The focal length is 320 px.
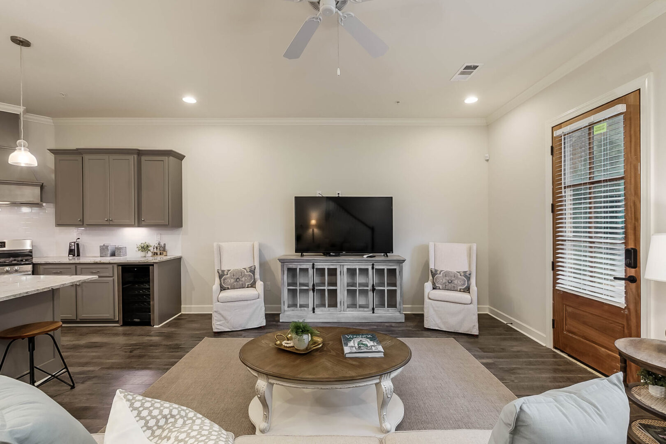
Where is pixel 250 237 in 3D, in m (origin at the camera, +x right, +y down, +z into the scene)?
(-1.27, 0.24, 4.85)

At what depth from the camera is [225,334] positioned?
3889mm

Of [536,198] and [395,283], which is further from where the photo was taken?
[395,283]

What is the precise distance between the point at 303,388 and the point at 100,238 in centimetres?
444

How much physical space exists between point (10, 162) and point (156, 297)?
2.19 m

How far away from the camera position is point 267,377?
1.96 meters

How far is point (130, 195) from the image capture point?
14.7 feet

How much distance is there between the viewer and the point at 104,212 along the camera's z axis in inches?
177

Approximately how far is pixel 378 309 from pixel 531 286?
1.89 metres

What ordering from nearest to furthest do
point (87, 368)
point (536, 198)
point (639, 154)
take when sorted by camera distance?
point (639, 154) → point (87, 368) → point (536, 198)

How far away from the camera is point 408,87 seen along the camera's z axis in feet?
12.2

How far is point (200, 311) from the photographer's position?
190 inches

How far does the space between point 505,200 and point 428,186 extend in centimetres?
107

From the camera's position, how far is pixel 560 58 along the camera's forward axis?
308 cm

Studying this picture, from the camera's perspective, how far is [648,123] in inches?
92.2

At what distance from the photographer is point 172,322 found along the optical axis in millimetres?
4363

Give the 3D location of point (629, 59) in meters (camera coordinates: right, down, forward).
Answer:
(2.37, -1.30, 2.53)

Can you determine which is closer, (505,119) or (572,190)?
(572,190)

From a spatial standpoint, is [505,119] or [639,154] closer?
[639,154]

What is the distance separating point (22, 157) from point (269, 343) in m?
2.68

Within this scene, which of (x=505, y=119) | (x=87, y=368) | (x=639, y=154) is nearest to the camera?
(x=639, y=154)

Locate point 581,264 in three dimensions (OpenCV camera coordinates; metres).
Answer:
(2.35, 0.41, 2.99)

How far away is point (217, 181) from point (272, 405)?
353 cm
